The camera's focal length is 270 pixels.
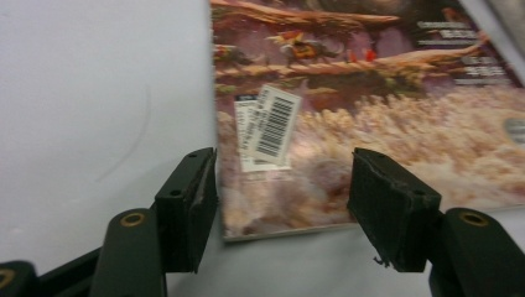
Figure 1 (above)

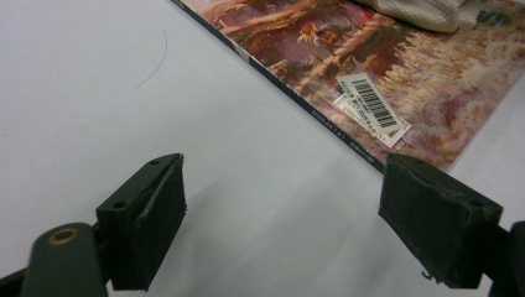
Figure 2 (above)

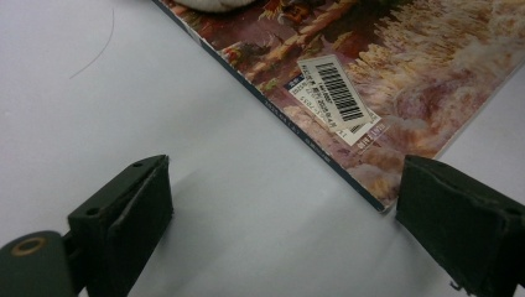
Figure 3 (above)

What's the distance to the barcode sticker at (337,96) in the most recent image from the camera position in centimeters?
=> 11.7
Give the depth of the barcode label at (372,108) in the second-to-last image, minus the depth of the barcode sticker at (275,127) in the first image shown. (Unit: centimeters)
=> 3.1
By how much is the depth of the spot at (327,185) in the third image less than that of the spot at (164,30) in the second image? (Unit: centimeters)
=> 6.2
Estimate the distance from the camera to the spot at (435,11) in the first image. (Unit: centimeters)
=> 19.0
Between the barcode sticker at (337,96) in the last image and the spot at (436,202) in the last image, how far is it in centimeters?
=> 6.1
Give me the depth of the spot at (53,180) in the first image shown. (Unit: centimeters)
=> 10.4
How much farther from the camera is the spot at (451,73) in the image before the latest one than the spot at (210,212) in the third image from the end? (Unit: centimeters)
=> 7.2
